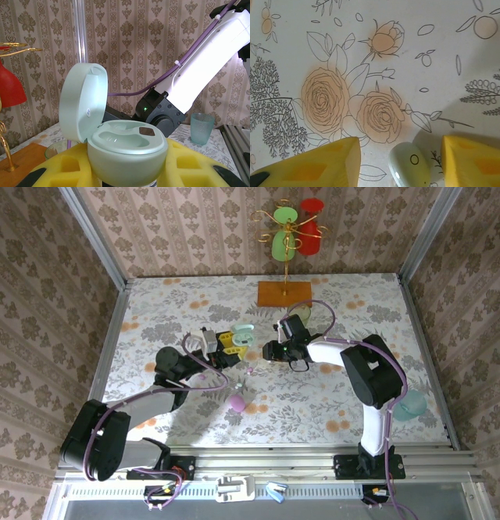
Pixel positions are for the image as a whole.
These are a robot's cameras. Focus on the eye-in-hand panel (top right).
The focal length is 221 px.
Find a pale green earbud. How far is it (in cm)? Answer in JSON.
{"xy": [409, 167], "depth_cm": 8.8}
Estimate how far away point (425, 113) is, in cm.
10.0
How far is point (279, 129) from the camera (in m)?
0.152
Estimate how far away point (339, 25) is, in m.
0.126
